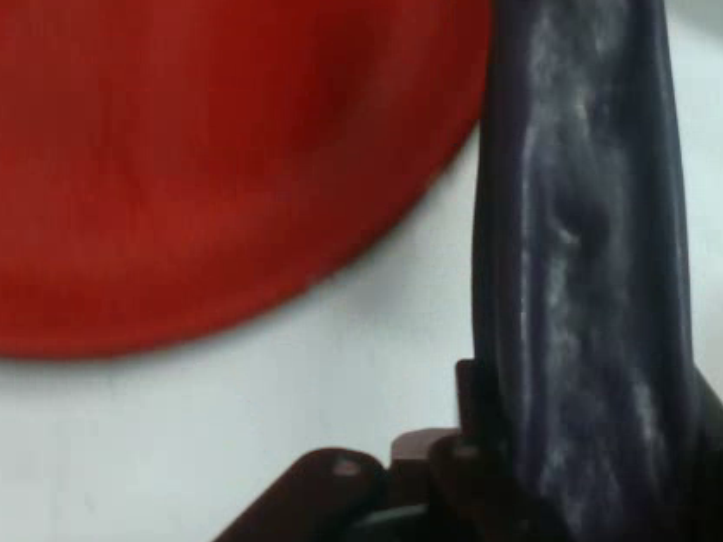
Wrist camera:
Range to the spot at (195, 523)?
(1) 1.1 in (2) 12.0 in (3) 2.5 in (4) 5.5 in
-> (2)
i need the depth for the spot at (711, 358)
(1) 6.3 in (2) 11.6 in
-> (2)
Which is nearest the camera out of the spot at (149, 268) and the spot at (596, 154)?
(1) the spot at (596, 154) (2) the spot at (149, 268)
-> (1)
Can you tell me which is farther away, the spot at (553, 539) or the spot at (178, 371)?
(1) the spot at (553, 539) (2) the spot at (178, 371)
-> (2)
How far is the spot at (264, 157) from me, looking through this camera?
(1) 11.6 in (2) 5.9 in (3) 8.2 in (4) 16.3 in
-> (1)
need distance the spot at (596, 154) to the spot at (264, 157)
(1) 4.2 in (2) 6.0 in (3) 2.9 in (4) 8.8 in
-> (2)
